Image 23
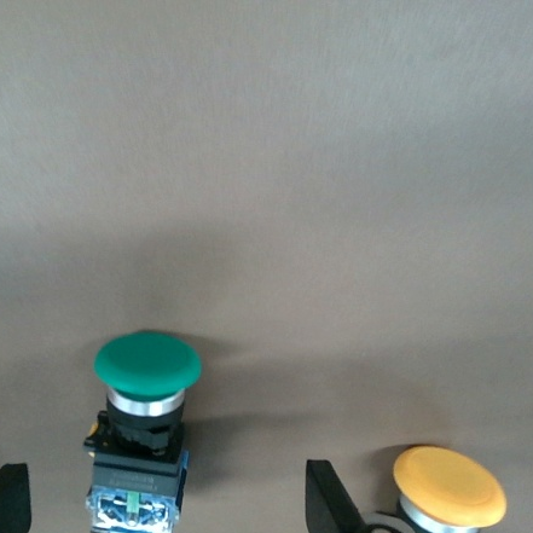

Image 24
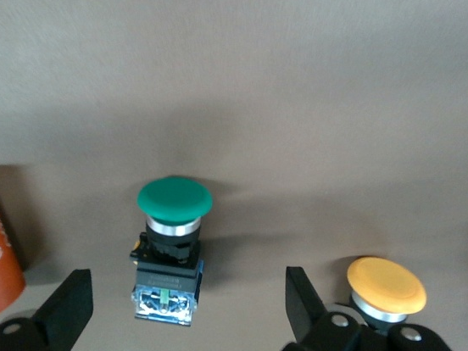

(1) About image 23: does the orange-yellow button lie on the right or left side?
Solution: Right.
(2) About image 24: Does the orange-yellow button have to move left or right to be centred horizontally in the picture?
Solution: Left.
